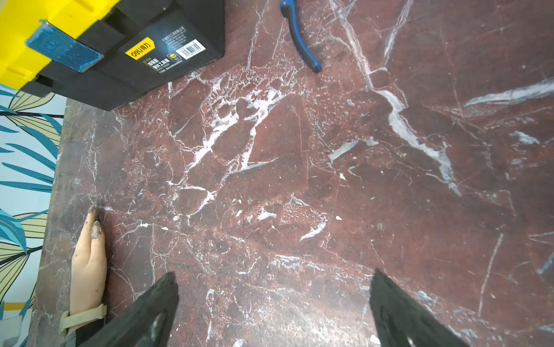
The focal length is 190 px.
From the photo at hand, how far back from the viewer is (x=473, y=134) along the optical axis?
6.52 inches

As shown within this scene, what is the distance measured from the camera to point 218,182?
0.914ft

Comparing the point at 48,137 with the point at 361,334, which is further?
the point at 48,137

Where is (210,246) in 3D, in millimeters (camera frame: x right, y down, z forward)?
(-85, 96, 267)

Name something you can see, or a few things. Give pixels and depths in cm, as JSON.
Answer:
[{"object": "beige strap", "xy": [84, 315], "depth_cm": 30.9}]

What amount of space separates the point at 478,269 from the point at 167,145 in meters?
0.411

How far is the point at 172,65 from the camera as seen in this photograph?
12.50 inches

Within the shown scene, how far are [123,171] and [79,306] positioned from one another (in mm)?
218

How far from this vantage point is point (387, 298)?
0.269 feet

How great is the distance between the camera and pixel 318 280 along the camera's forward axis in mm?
201

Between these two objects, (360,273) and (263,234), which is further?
(263,234)

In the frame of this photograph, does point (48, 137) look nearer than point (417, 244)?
No

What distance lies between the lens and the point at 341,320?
0.187m

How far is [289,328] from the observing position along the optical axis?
0.677ft

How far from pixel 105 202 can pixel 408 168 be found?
523 mm

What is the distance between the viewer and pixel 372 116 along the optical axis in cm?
20.3

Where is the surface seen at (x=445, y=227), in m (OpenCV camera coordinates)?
(0.146, 0.045, 0.164)

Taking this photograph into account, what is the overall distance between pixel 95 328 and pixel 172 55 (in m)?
0.423
